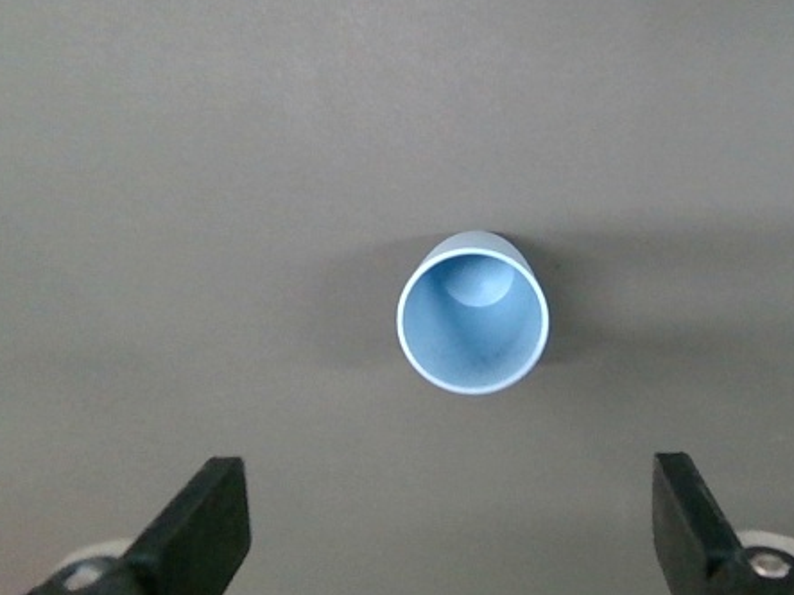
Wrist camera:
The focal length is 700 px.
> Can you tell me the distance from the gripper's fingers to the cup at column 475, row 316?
282 millimeters
